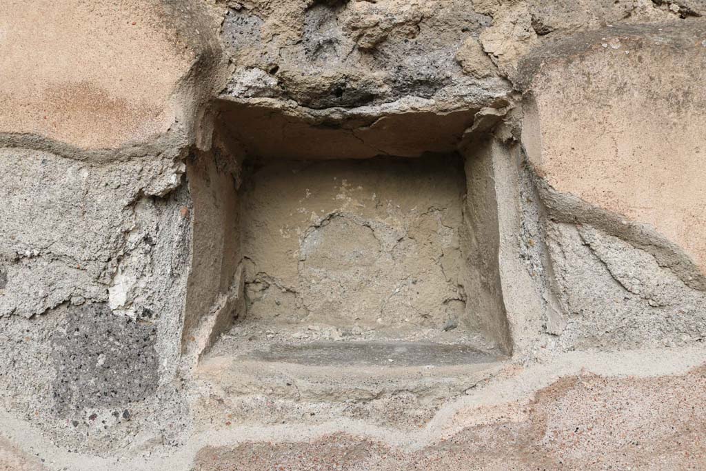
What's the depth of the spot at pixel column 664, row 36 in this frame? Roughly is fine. 73cm
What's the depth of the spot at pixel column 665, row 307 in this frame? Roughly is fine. 73cm
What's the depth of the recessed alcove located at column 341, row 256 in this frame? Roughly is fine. 90cm
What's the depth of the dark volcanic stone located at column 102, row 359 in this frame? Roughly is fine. 73cm
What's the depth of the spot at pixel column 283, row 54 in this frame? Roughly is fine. 76cm
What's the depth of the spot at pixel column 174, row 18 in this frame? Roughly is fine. 73cm
